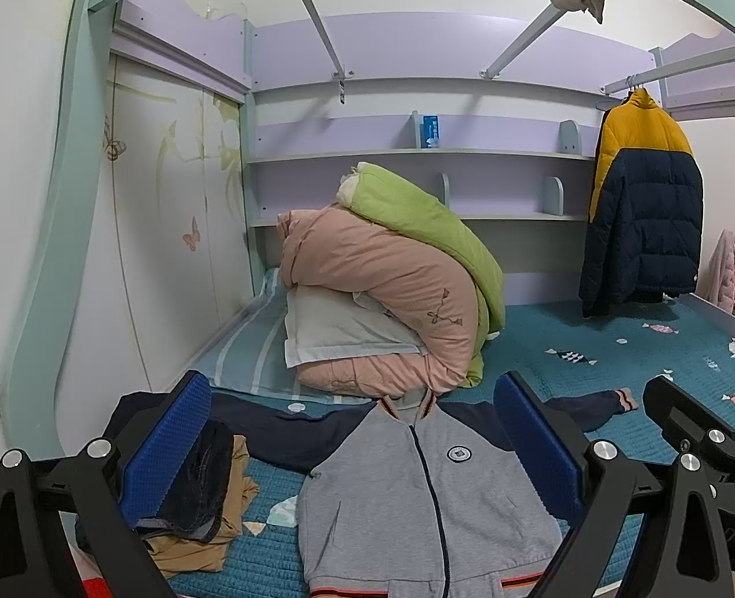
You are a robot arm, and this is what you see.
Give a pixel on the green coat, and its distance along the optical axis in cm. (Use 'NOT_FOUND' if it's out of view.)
NOT_FOUND
Locate the grey zip-up jacket with one point. (Use 'NOT_FOUND' if it's out of view.)
(421, 504)
Is the distance from the camera to pixel (470, 559) smaller than the distance from the camera to pixel (433, 396)? Yes or no?
yes
How far does the camera sit from pixel (141, 240)? Give it in cm. Just the number.
68.6
